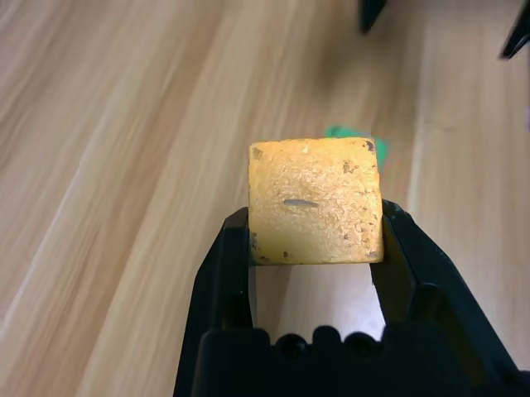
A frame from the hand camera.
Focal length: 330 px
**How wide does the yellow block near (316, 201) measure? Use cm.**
4.4

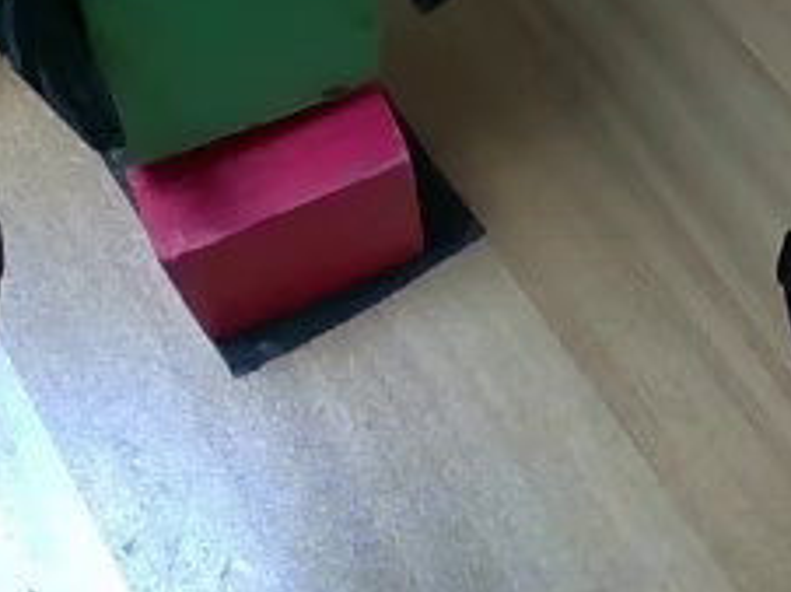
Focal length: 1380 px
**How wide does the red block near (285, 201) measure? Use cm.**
3.9

